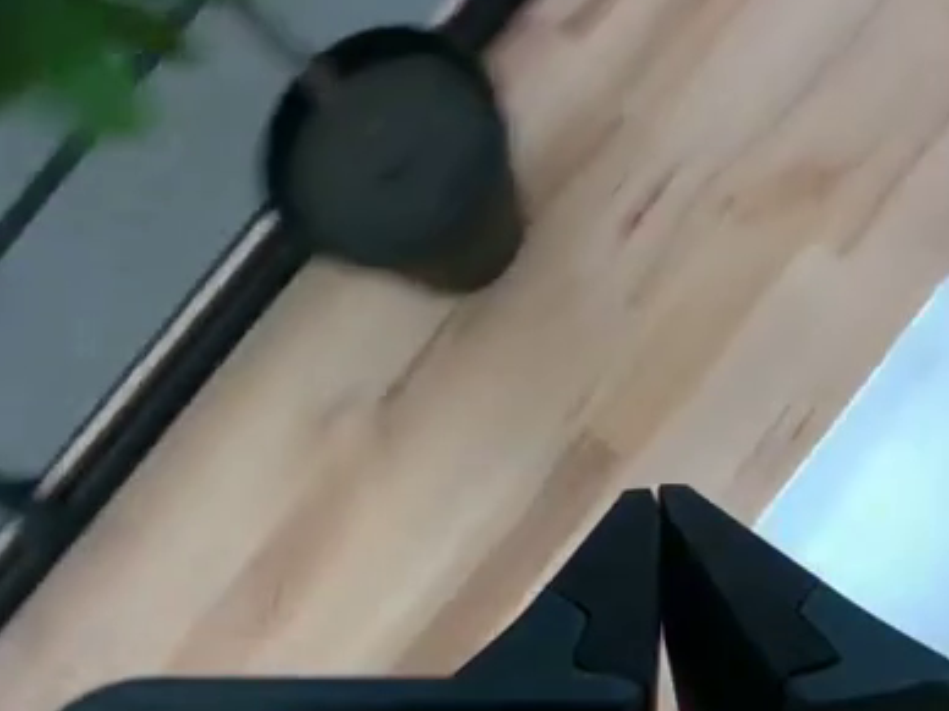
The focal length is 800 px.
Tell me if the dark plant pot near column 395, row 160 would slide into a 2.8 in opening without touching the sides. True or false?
False.
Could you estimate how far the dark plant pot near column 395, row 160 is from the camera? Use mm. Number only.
362
